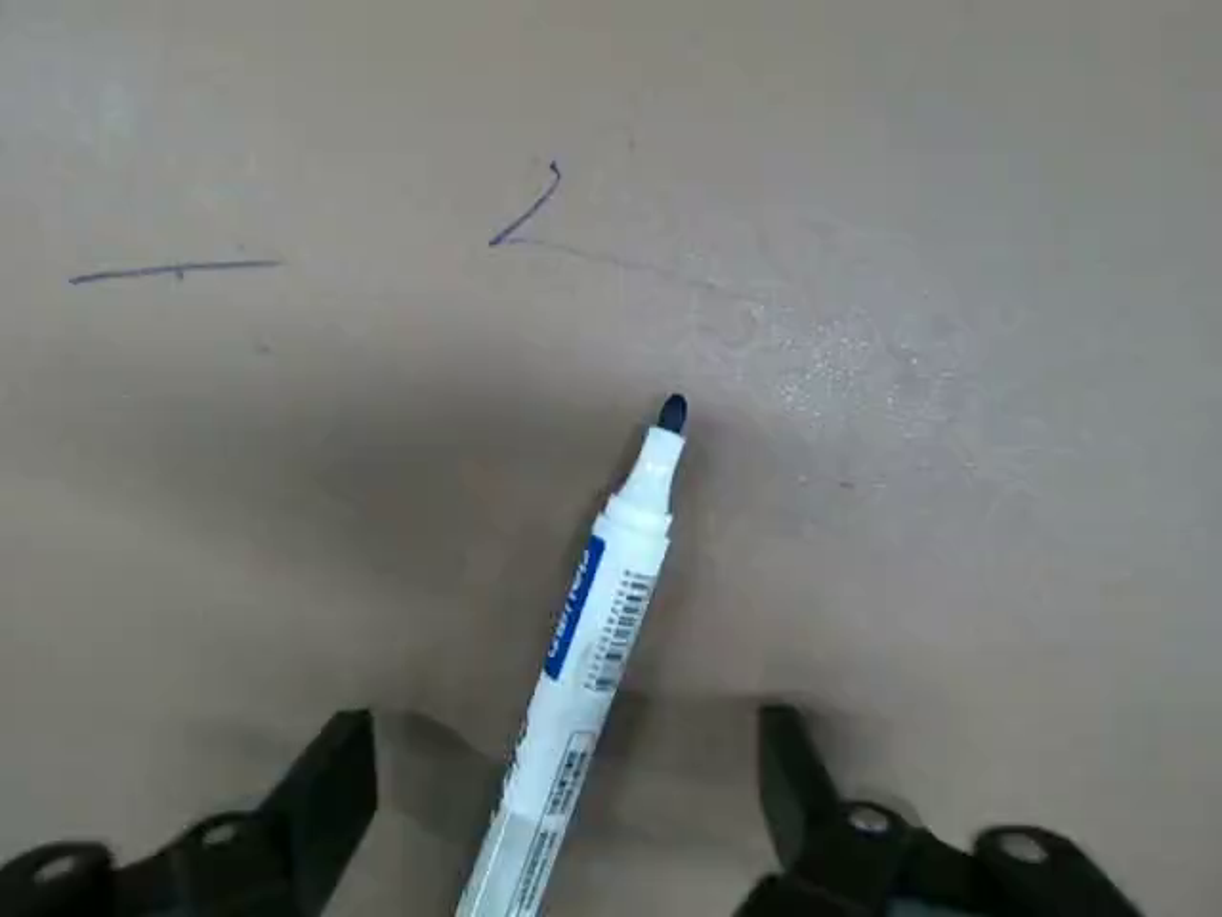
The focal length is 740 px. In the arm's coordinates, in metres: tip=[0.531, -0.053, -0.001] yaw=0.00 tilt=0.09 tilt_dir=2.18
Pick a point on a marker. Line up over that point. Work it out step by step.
Marker: pixel (592, 640)
Spot straight below the gripper: (572, 720)
Gap right in the picture ≈ 0.006 m
Gap up in the picture ≈ 0.021 m
Picture right, in the arm's axes = (cos(yaw), sin(yaw)) = (cos(0.00), sin(0.00)) = (1.000, 0.000)
Picture up, in the arm's axes = (-sin(yaw), cos(yaw)) = (0.000, 1.000)
Move = gap right * picture right + gap up * picture up = 0.006 * (1.000, 0.000) + 0.021 * (0.000, 1.000) = (0.006, 0.021) m
New position = tip + move = (0.531, -0.053) + (0.006, 0.021) = (0.537, -0.032) m
Distance to move = sqrt(0.006^2 + 0.021^2) = 0.022 m
Lined up to begin with (within 0.02 m)? 0.022 >= 0.02, so no
